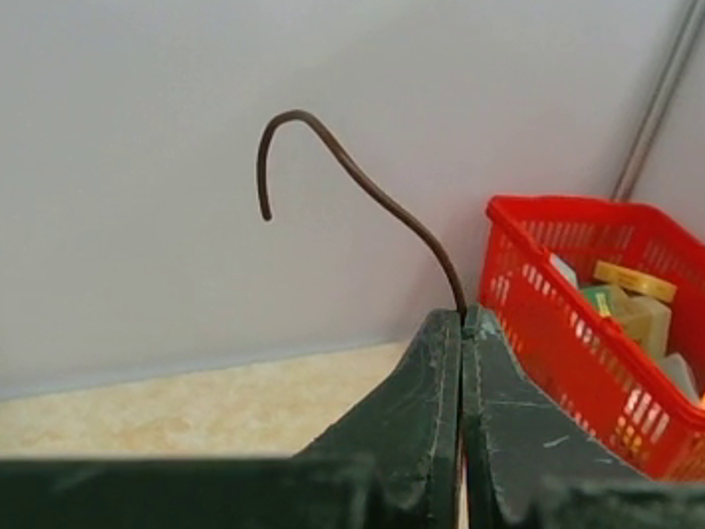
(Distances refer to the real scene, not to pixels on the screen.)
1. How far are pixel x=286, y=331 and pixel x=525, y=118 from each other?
0.43 m
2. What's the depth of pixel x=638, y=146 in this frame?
1.14 m
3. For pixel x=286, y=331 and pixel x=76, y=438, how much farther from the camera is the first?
0.18 m
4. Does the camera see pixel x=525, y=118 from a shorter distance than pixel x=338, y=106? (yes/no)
no
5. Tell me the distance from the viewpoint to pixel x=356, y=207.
0.98 m
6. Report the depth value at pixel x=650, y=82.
1.10 m
